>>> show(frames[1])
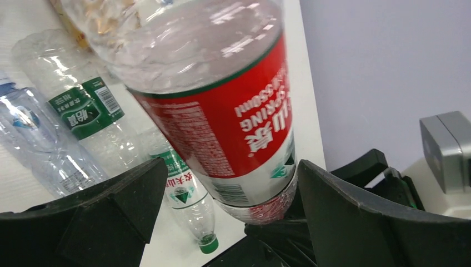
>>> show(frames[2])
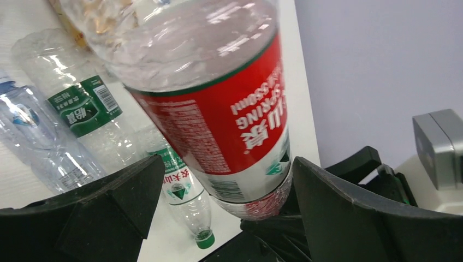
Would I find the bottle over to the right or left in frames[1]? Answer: left
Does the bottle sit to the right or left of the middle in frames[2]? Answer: left
